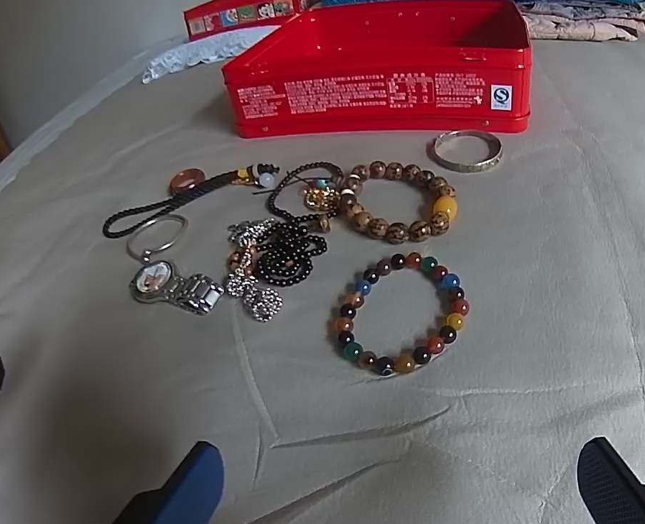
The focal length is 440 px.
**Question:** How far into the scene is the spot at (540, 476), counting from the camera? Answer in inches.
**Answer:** Approximately 5.1 in.

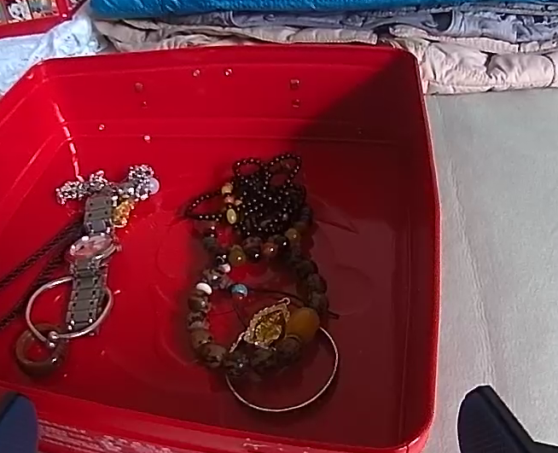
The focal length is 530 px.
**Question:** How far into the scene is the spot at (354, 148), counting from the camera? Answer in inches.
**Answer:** Approximately 12.8 in.

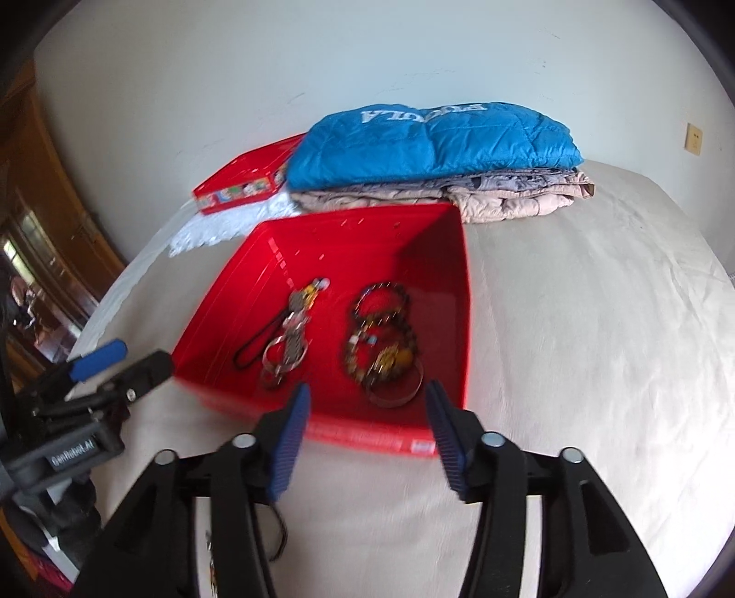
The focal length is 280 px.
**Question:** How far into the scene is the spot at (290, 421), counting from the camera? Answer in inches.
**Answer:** Approximately 3.5 in.

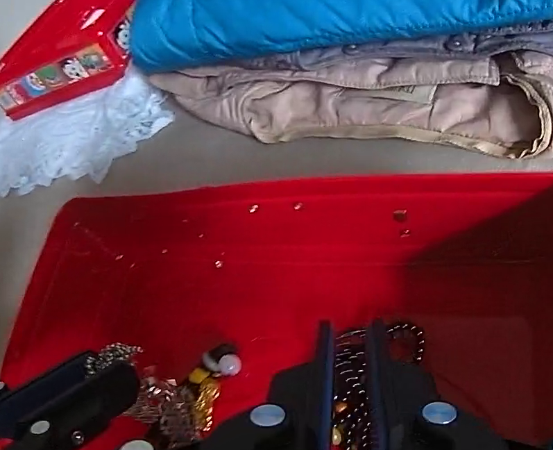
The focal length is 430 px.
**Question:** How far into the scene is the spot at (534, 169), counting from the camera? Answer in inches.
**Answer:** Approximately 7.5 in.

